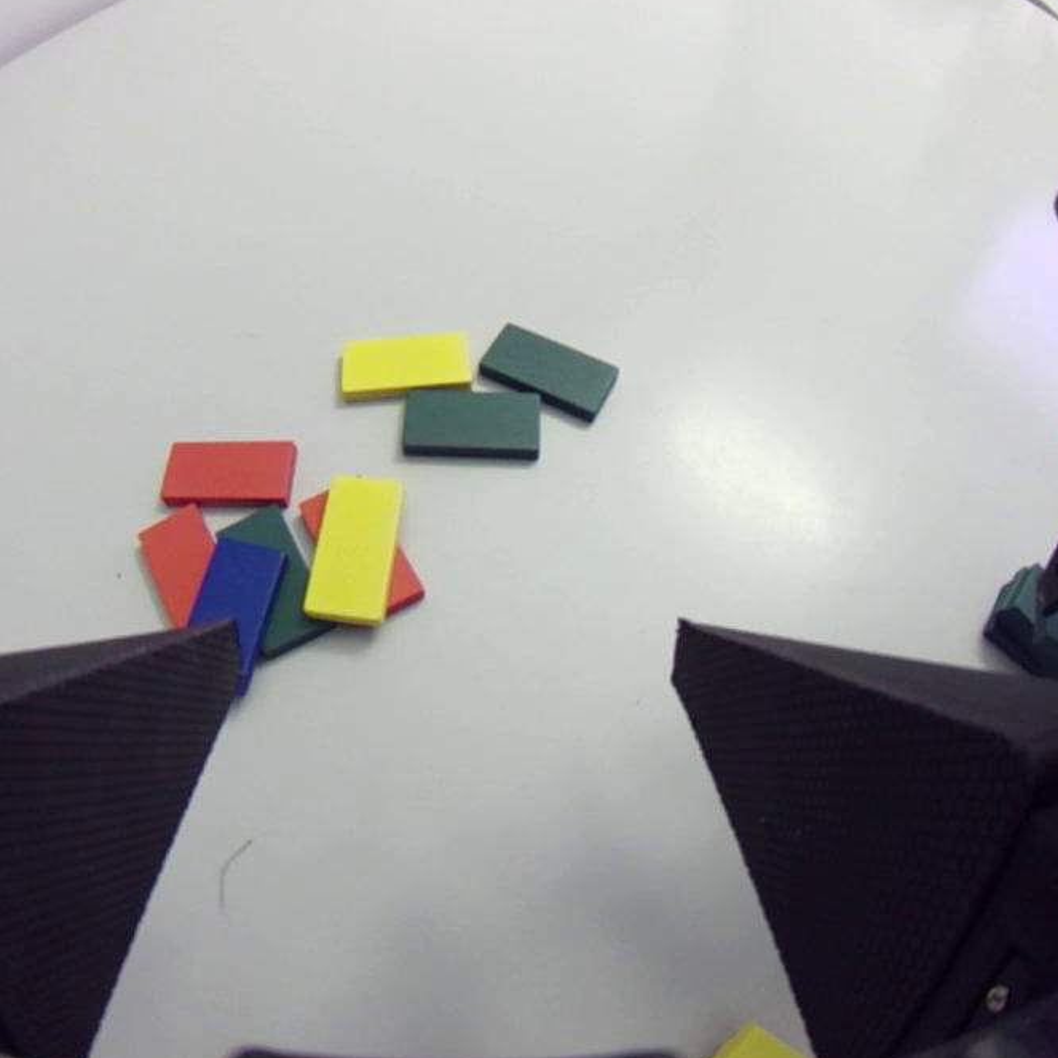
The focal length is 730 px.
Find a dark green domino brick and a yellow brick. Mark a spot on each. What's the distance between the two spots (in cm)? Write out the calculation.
Dark green domino brick: pixel (529, 359), depth ≈ 23.5 cm
Yellow brick: pixel (388, 364), depth ≈ 23.6 cm
Gap across the image ≈ 4.6 cm
Depth gap = 23.6 - 23.5 = 0.1 cm
Straight-line distance = √(gap across the image² + depth gap²) = √(4.6² + 0.1²) = 4.6 cm
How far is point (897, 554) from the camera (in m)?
0.198
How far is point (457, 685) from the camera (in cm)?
18.6
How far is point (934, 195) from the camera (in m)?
0.296
